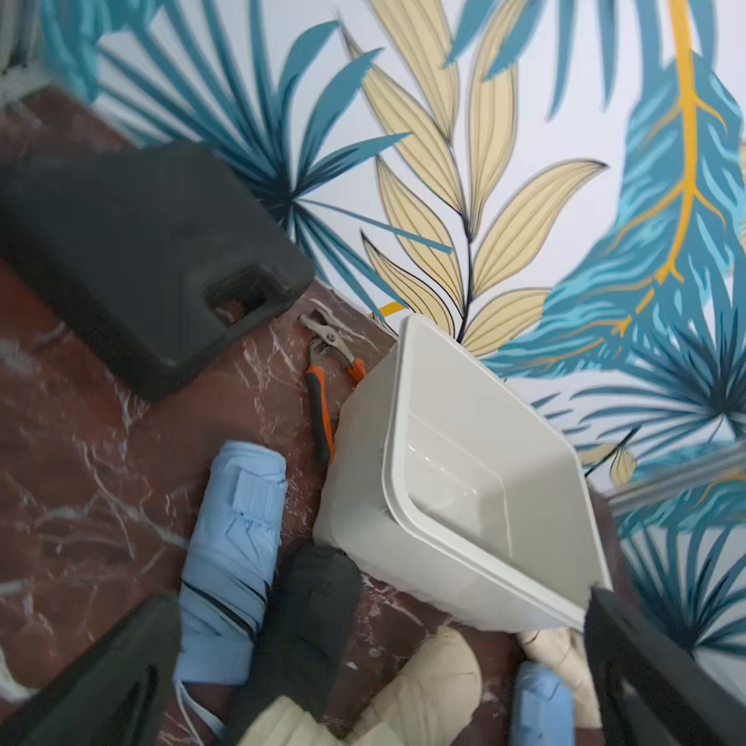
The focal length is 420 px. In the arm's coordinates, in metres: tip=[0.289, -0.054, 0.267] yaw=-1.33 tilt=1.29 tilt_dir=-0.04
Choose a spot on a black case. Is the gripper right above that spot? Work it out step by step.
Black case: pixel (140, 237)
Where the gripper would land: (70, 697)
Error right in the image ≈ -0.083 m (measured parallel to the ground, though from here the point appears right of the landing spot)
Error up in the image ≈ 0.282 m
Image right, in the arm's axes = (cos(yaw), sin(yaw)) = (cos(-1.33), sin(-1.33)) = (0.238, -0.971)
Image up, in the arm's axes = (-sin(yaw), cos(yaw)) = (0.971, 0.238)
Move = error right × image right + error up × image up = -0.083 × (0.238, -0.971) + 0.282 × (0.971, 0.238) = (0.254, 0.148) m
Goal = tip + move = (0.289, -0.054) + (0.254, 0.148) = (0.543, 0.094) m
Distance to move = √(0.254² + 0.148²) = 0.294 m
Lined up (within 0.02 m)? 0.294 ≥ 0.02, so no
